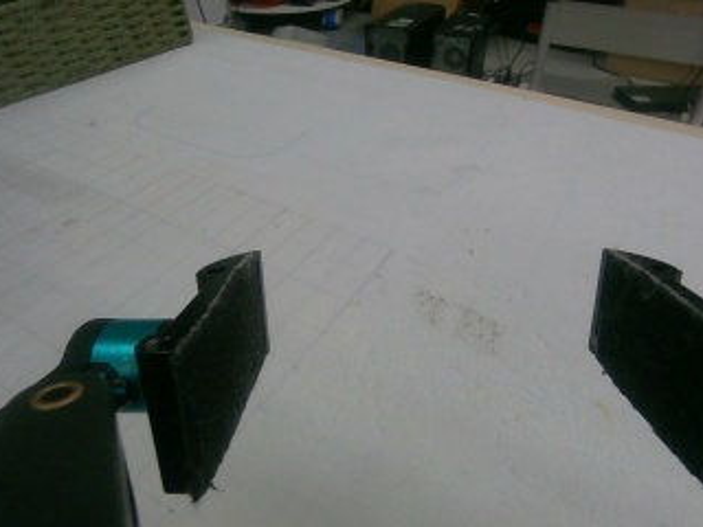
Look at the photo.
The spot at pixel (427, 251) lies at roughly 27.4 centimeters from the camera.
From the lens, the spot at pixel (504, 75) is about 213.0 centimeters away.
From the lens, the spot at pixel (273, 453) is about 18.6 centimeters away.
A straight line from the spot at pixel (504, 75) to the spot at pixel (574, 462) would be 224.8 centimeters long.
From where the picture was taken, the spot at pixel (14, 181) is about 34.1 centimeters away.
